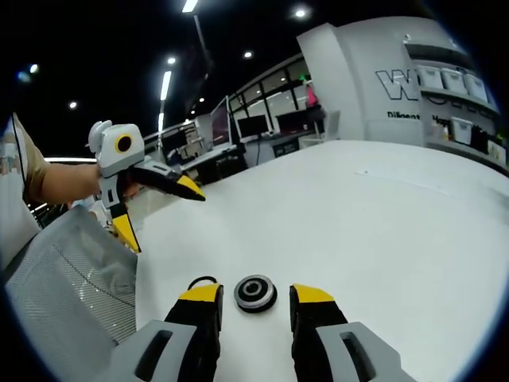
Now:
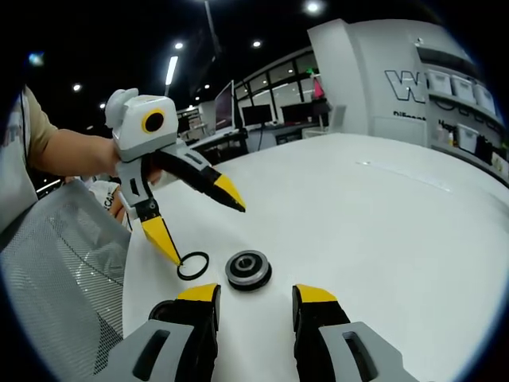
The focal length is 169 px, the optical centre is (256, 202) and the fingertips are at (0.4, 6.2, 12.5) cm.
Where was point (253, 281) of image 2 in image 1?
[259, 305]
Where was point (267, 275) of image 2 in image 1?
[273, 298]
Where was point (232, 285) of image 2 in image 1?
[240, 307]
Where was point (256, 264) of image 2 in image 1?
[262, 289]
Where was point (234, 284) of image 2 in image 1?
[241, 307]
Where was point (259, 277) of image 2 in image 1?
[265, 301]
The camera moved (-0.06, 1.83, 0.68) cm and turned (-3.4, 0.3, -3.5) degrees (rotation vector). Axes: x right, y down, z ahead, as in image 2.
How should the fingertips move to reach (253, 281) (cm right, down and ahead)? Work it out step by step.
Same point in image 1: (259, 305)
Lens distortion: too large to triangulate
Estimated depth ~ 13.7 cm
Right of the camera ~ -0.3 cm
Down from the camera ~ 7.0 cm
From the fingertips = (right, down, depth) - fingertips = (-0.3, 7.0, 13.7) - (0.4, 6.2, 12.5) = (-0.7, 0.8, 1.2) cm
Between the fingers? maybe
